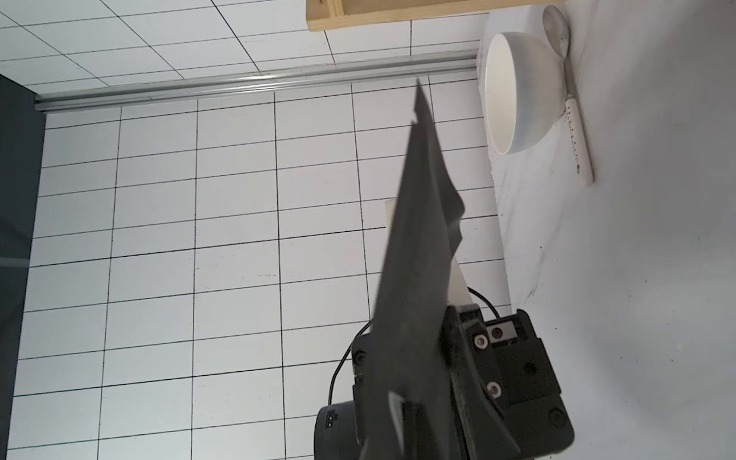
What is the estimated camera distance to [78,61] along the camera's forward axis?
0.753 meters

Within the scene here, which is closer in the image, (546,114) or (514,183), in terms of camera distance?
(546,114)

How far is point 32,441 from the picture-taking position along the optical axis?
0.775m

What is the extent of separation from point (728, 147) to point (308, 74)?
74.8 centimetres

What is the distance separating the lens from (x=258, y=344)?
2.493 feet

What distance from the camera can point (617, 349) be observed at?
1.090 feet

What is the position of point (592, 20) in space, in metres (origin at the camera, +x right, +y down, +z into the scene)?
(0.198, -0.172, 0.310)

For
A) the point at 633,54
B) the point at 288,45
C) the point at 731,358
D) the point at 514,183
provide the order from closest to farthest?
the point at 731,358 < the point at 633,54 < the point at 514,183 < the point at 288,45

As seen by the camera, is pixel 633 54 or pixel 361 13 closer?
pixel 361 13

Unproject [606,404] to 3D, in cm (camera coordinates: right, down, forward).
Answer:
(23.7, 16.1, 36.6)

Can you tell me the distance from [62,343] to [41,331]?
5.1 cm

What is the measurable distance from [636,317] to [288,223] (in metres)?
0.630

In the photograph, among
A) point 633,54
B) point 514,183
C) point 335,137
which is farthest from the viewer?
point 335,137

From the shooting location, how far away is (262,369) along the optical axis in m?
0.752

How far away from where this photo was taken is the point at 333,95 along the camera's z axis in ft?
2.734

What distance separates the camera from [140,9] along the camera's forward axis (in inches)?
24.71

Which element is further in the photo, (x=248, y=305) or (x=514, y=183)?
(x=248, y=305)

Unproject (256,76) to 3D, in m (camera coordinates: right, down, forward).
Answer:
(-0.234, -0.306, 0.824)

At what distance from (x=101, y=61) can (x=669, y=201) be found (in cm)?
91.8

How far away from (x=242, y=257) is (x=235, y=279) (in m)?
0.041

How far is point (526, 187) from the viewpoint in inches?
21.11

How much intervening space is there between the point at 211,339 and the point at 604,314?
68.2 centimetres

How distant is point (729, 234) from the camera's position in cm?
19.8
